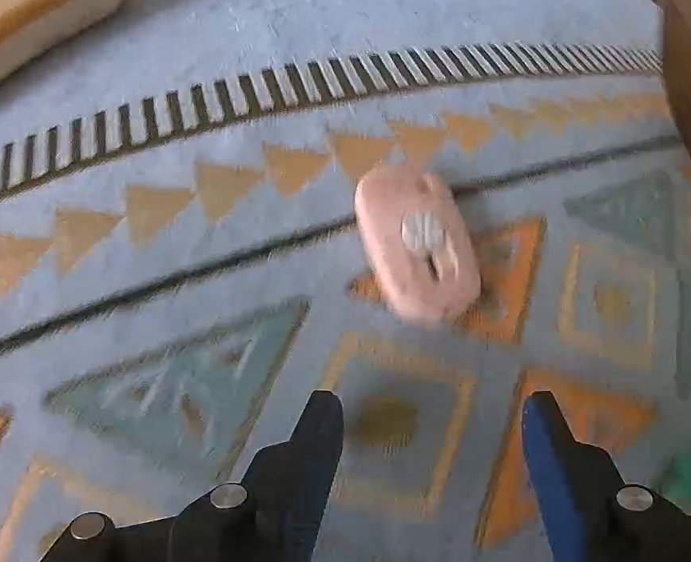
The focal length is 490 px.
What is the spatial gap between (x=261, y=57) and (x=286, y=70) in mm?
15

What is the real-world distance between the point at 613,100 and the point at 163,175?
23.5 centimetres

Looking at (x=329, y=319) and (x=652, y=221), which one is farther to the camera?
(x=652, y=221)

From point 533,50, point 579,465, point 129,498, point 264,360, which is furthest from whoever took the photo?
point 533,50

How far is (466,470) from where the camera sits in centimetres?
12.8

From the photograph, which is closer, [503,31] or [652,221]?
[652,221]

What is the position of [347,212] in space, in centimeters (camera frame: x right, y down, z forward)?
(0.0, -2.3, 16.6)

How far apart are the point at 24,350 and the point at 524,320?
160 millimetres

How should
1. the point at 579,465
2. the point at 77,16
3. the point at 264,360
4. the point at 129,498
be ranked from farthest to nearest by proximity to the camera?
the point at 77,16
the point at 264,360
the point at 129,498
the point at 579,465

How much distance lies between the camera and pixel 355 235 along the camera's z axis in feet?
0.531

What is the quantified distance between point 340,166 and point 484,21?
156 millimetres

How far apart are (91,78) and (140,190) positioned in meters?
0.074

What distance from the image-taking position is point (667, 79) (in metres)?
0.190

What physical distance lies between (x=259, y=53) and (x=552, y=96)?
0.146 m

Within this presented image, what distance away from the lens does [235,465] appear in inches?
4.76

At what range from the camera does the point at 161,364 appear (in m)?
0.131

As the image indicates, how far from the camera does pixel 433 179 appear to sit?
17.0 centimetres

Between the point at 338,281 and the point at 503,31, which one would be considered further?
the point at 503,31

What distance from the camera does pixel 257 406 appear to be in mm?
130

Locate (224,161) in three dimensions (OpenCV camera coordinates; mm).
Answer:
(-44, -42, 169)

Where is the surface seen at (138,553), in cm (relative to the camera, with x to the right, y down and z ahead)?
(-3.8, 4.7, 7.1)

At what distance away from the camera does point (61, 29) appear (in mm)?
177

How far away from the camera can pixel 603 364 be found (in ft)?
0.494
